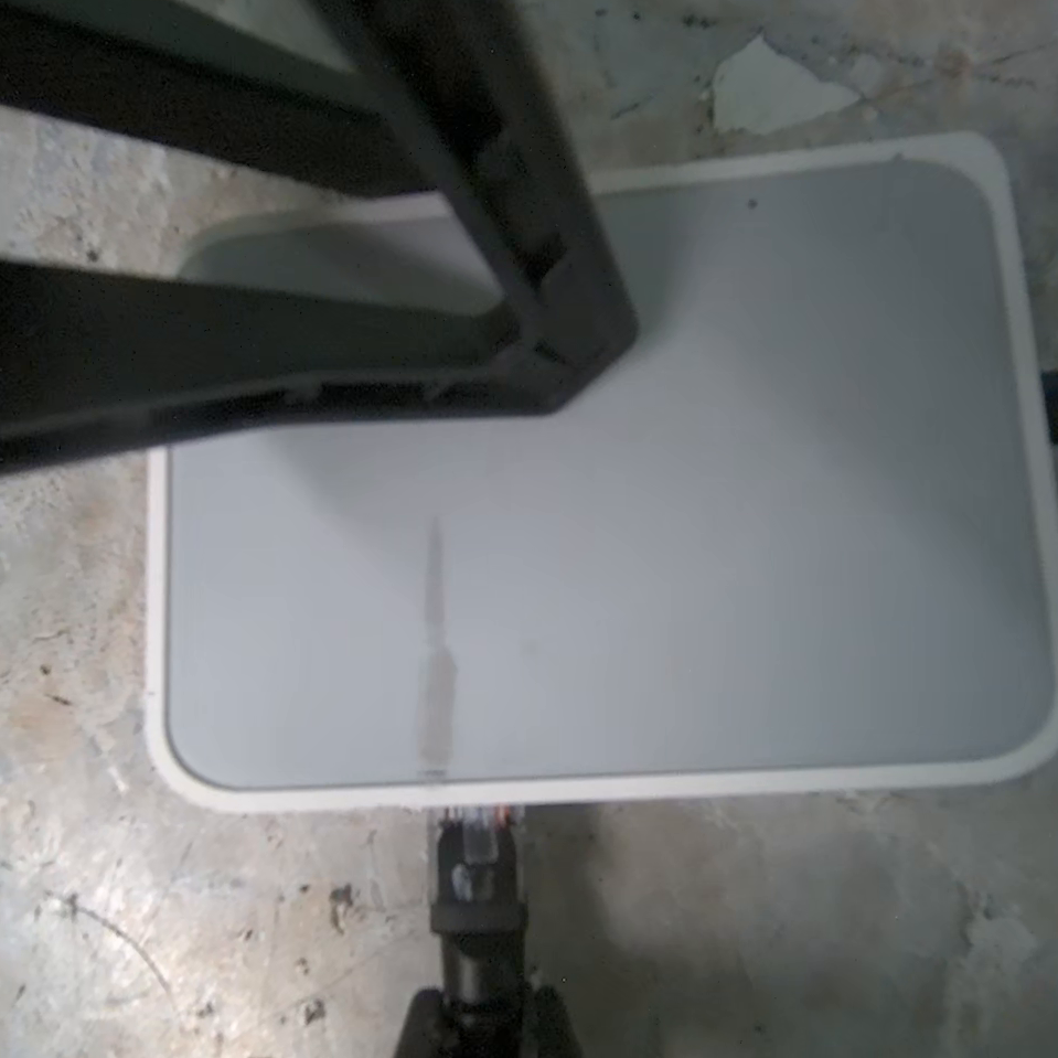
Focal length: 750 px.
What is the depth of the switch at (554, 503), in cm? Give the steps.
Real span ≈ 10.6 cm
Edges: (148, 549), (1051, 448)
Span in pixels = √((1051 - 148)² + (549 - 448)²) = 909 px
Depth = focal length × real span / span in pixels = 750 × 10.6 / 909 = 8.7 cm
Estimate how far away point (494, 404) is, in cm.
8.5
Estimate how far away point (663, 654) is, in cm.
8.7
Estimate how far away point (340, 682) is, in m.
0.09
